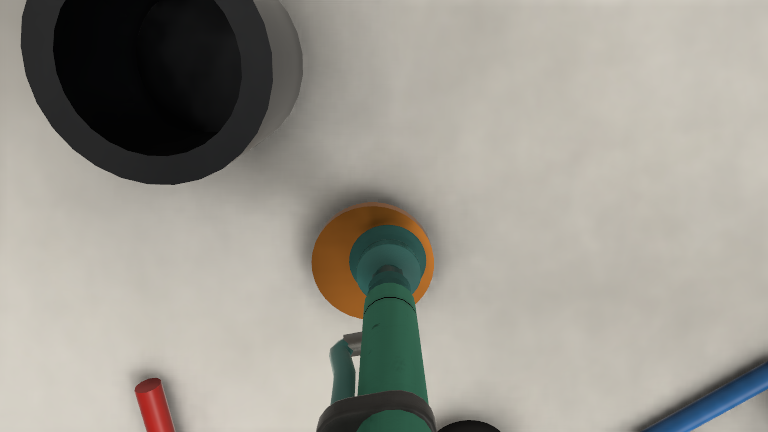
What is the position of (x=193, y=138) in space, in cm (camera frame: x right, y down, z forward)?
(-7.0, -2.9, 18.9)

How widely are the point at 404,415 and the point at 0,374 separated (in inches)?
9.29

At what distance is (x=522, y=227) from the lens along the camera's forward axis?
0.227 meters

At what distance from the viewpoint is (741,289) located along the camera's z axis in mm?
236

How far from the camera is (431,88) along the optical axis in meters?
0.209

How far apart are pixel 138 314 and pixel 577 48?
0.225 m

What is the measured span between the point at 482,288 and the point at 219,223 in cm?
12.2

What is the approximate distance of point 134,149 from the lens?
0.159 meters

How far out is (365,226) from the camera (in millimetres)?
212

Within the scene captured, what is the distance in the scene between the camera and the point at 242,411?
255 mm

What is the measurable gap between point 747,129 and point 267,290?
0.716ft

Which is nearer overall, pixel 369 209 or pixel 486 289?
pixel 369 209

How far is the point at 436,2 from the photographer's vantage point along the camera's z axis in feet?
0.654

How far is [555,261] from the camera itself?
23.2 centimetres

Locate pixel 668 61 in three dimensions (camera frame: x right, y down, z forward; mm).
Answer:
(114, -62, 206)

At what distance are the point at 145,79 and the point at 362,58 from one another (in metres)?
0.085

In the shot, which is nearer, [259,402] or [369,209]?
[369,209]

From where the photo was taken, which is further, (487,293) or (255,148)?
(487,293)

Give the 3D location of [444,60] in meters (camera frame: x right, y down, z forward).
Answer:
(0.024, -0.062, 0.206)

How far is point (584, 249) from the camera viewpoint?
0.230 metres

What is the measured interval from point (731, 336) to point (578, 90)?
142 mm
